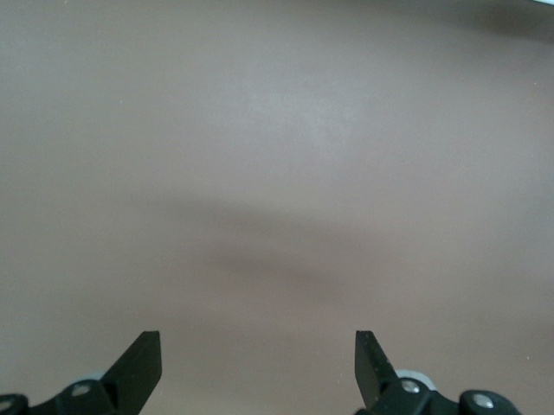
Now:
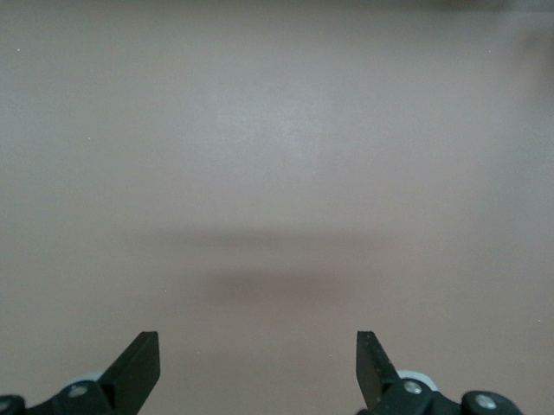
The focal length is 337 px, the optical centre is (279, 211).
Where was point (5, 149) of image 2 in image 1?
[39, 98]
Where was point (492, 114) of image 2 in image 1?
[523, 147]
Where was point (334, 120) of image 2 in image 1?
[365, 126]
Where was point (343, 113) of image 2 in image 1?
[374, 120]
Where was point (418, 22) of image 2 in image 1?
[468, 41]
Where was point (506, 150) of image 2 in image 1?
[530, 185]
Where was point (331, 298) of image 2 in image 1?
[329, 298]
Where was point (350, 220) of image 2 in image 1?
[361, 226]
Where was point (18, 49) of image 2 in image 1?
[67, 2]
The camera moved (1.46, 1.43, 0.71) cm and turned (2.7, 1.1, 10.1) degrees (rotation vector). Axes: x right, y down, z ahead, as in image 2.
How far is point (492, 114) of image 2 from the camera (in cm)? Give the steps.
In image 1: (523, 147)
Lens distortion: small
Without the rotation = (523, 147) rotated by (-2.7, -1.1, -10.1) degrees = (498, 124)
Shift in y = 124 − 114 = 10 px
Pixels from centre = 124 − 211 = -87 px
Depth = (focal length × move down − pixels from centre × move ahead) / shift = (337 × 1.43 − (-87) × 0.71) / 10 = (481.91 − (-61.77)) / 10 = 543.68 / 10 = 54.4 cm
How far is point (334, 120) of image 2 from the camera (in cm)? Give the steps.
In image 1: (365, 126)
Lens distortion: small
Without the rotation = (365, 126) rotated by (-2.7, -1.1, -10.1) degrees = (343, 130)
Shift in y = 130 − 120 = 10 px
Pixels from centre = 130 − 211 = -81 px
Depth = (focal length × move down − pixels from centre × move ahead) / shift = (337 × 1.43 − (-81) × 0.71) / 10 = (481.91 − (-57.51)) / 10 = 539.42 / 10 = 53.9 cm
